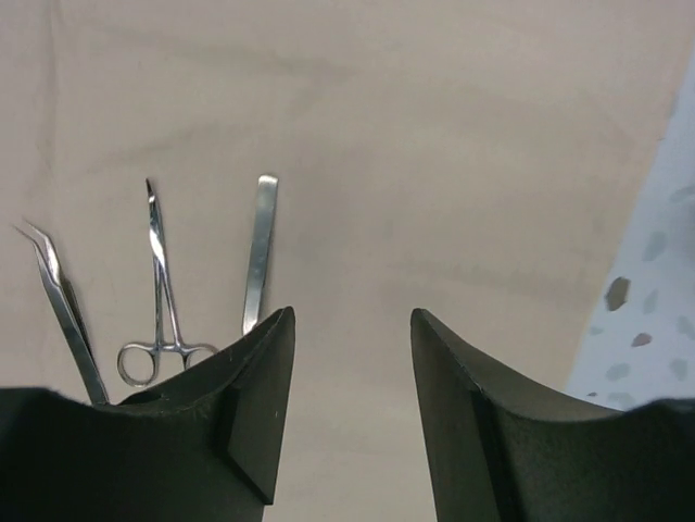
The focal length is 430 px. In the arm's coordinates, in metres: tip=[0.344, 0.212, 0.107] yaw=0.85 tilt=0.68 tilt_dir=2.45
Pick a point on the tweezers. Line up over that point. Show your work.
Tweezers: pixel (257, 251)
Spot straight below the gripper: (359, 267)
Offset right in the picture ≈ -0.056 m
Offset up in the picture ≈ 0.009 m
Picture right, in the arm's axes = (cos(yaw), sin(yaw)) = (cos(0.85), sin(0.85)) = (0.660, 0.751)
Picture up, in the arm's axes = (-sin(yaw), cos(yaw)) = (-0.751, 0.660)
Move = offset right × picture right + offset up × picture up = -0.056 × (0.660, 0.751) + 0.009 × (-0.751, 0.660) = (-0.044, -0.036) m
Goal = tip + move = (0.344, 0.212) + (-0.044, -0.036) = (0.300, 0.176) m
Distance to move = √((-0.044)² + (-0.036)²) = 0.057 m
Already lined up (within 0.02 m)? 0.057 ≥ 0.02, so no
